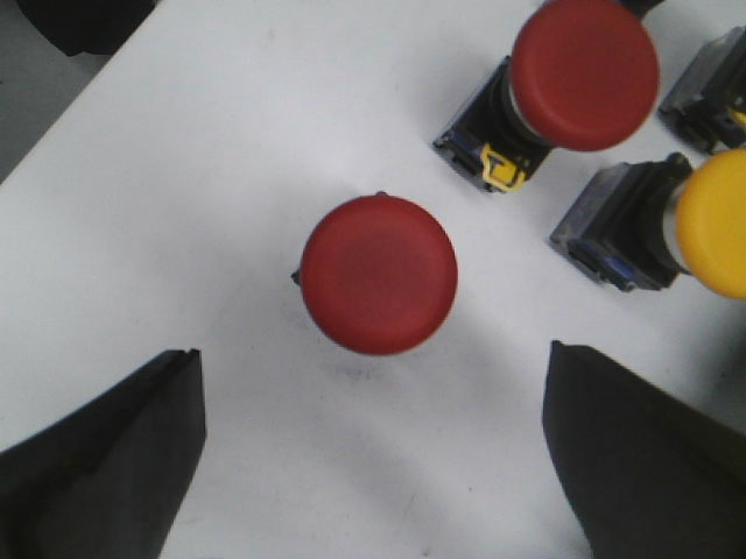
The true width of the red button located at (379, 274) is 4 cm.
The direct distance between the red button located at (379, 274) and the yellow button located at (711, 223) works out to 8 cm.
Relative to the camera, the red button located at (379, 274) sits at a depth of 13 cm.
